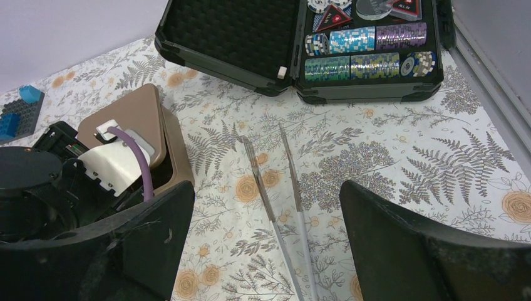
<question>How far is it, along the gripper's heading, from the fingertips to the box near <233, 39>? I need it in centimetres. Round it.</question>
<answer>33cm</answer>
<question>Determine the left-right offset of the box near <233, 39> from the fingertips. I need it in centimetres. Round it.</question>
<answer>left: 5cm</answer>
